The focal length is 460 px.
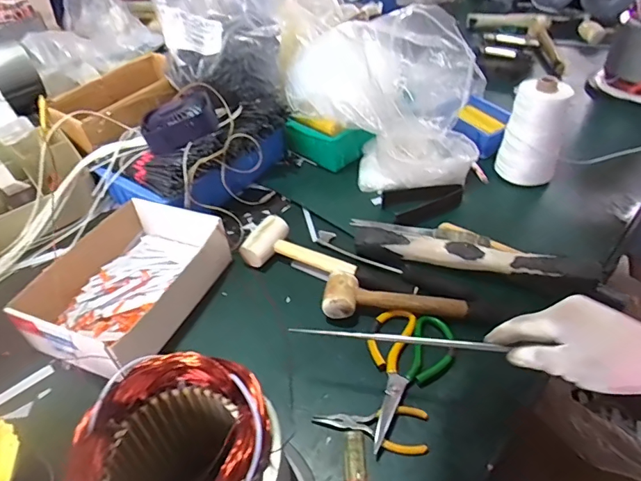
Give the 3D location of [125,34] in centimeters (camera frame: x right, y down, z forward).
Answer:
(-59.3, -62.7, 139.5)

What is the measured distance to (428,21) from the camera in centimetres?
75.0

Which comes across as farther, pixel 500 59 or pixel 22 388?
pixel 500 59

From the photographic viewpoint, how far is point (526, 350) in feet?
1.430

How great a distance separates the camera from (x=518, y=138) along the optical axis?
0.777 meters

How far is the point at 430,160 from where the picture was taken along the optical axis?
862mm

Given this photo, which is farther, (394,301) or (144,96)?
(144,96)

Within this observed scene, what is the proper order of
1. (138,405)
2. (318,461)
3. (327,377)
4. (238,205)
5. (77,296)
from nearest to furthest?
(138,405), (318,461), (327,377), (77,296), (238,205)

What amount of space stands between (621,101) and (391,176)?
0.638 m

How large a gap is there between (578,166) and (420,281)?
1.360 feet

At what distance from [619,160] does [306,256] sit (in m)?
0.617

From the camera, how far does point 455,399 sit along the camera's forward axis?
52.4cm

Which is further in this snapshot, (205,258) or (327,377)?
(205,258)

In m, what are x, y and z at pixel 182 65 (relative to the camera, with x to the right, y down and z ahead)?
(-0.240, -0.304, 0.799)

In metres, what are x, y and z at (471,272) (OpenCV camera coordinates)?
(0.210, 0.045, 0.640)

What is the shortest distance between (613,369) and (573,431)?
0.528 metres

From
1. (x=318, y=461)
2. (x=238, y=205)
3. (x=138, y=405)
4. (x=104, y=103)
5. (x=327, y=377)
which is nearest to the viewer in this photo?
(x=138, y=405)

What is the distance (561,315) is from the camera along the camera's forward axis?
16.29 inches

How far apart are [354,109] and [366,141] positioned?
0.116 meters

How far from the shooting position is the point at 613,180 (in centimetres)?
80.1

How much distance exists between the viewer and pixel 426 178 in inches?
30.22

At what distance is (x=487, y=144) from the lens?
2.809ft

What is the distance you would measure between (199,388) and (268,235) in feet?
1.081
